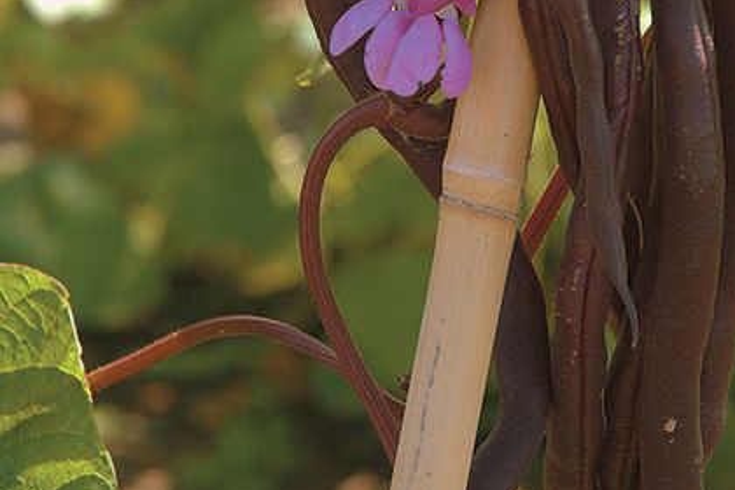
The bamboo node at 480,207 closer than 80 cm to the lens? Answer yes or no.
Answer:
Yes.
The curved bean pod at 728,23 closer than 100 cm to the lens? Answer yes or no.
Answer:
Yes.
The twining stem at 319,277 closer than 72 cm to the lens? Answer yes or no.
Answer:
Yes.
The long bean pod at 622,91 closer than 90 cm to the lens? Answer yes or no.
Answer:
Yes.
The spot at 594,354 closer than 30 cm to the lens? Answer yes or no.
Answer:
No.
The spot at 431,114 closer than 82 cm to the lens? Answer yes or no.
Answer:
Yes.
